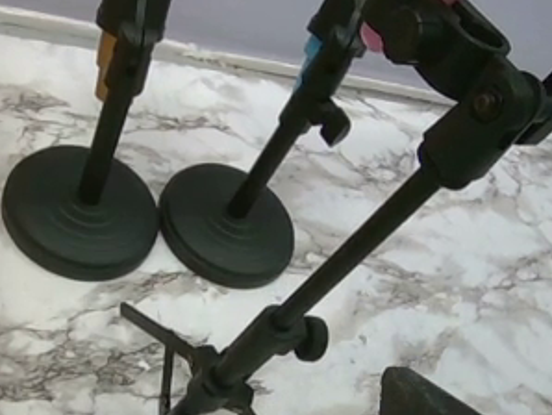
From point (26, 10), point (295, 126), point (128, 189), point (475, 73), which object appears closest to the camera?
point (475, 73)

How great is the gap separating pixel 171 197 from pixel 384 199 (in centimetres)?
22.8

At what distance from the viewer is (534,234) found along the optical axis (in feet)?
2.526

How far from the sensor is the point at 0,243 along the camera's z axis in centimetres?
47.3

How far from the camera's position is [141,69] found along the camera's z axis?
41.4cm

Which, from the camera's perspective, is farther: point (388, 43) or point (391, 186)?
point (391, 186)

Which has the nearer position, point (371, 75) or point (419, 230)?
point (419, 230)

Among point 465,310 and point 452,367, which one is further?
point 465,310

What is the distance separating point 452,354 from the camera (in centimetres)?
60.4

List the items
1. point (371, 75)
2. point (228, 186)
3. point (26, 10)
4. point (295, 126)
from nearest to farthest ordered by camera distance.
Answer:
1. point (295, 126)
2. point (228, 186)
3. point (26, 10)
4. point (371, 75)

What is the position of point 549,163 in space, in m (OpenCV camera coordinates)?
(0.313, -0.048, 0.874)

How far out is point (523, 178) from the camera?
826mm

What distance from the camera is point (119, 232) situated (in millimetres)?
503

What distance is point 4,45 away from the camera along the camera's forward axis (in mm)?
593

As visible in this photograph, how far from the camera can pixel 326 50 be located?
455mm

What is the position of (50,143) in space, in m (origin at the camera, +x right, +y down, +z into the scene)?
(-0.172, -0.049, 0.550)

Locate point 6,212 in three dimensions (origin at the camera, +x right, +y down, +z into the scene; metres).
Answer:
(-0.182, 0.003, 0.480)

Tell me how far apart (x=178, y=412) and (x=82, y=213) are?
0.581ft

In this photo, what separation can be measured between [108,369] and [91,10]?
13.75 inches

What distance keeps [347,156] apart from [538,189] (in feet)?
0.824

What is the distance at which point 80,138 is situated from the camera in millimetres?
567

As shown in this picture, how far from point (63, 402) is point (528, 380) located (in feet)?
1.318

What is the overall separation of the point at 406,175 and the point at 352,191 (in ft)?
0.267
